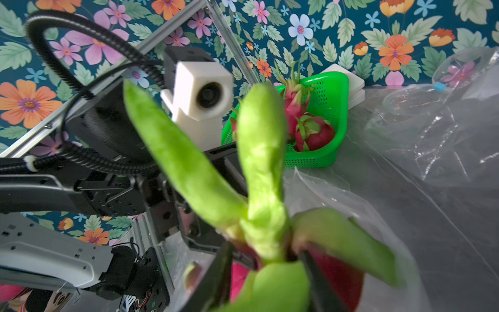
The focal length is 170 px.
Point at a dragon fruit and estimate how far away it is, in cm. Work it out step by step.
Position in the image: (316, 132)
Edge pixels: (315, 116), (315, 149)
Apparent size = 149 - 116 = 33 px
Physical size ≈ 6.3 cm
Depth = focal length · physical size / apparent size = 170 · 6.3 / 33 = 32.5 cm
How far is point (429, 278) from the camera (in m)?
0.243
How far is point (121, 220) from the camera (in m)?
0.695
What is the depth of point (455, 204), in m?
0.274
